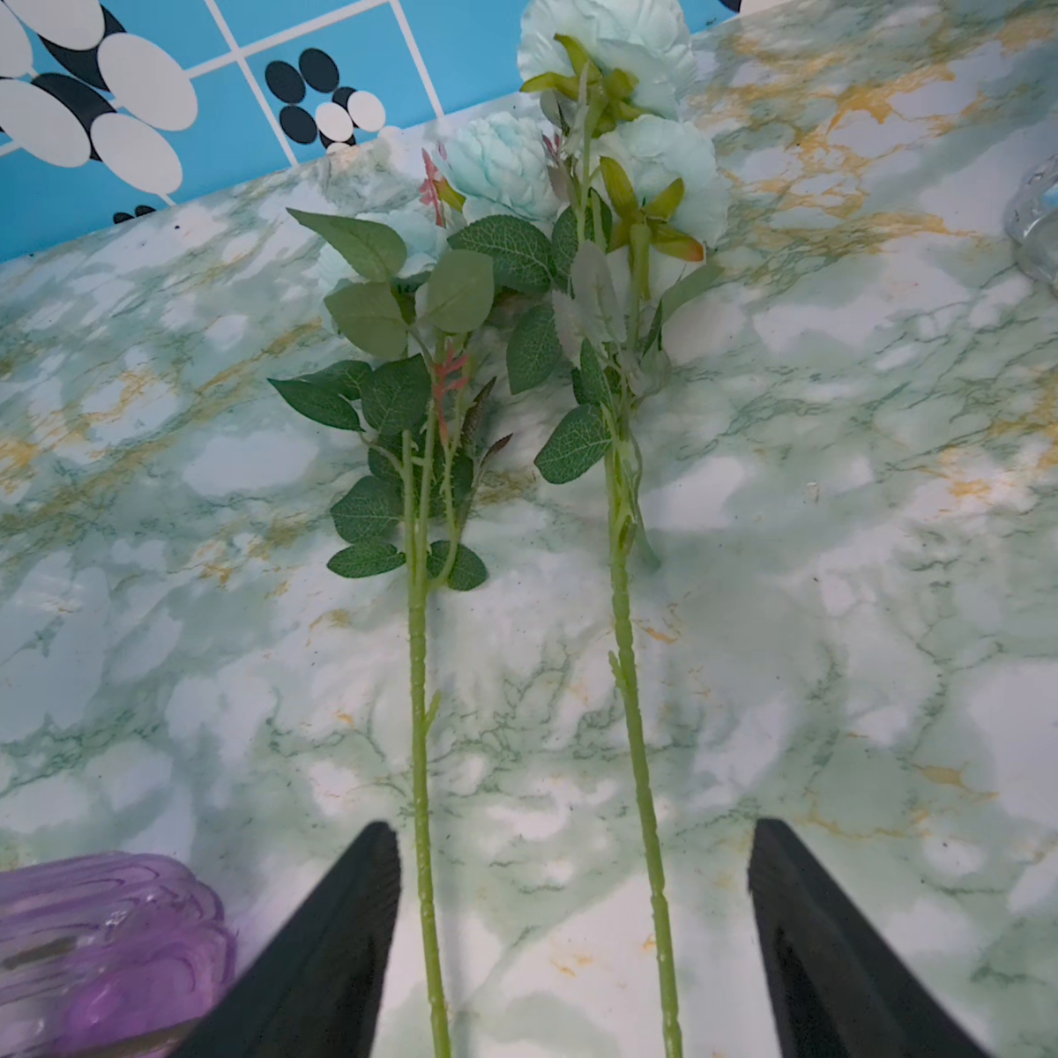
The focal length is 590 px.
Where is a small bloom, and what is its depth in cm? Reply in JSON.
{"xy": [499, 163], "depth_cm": 27.2}
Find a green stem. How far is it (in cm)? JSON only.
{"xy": [622, 526], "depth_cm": 21.8}
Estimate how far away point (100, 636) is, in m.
0.29
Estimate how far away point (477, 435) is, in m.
0.28
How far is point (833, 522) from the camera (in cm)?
22.6
